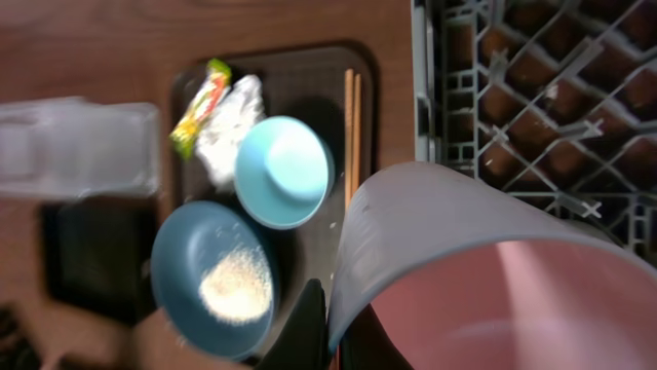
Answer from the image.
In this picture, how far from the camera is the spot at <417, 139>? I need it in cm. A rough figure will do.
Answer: 25 cm.
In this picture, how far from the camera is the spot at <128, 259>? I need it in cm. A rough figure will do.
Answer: 55 cm.
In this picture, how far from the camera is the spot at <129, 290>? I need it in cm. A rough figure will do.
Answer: 55 cm.
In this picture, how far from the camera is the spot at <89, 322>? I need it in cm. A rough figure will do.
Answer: 62 cm.
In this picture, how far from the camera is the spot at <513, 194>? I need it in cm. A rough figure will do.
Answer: 30 cm.
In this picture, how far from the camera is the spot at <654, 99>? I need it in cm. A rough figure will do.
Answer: 27 cm.
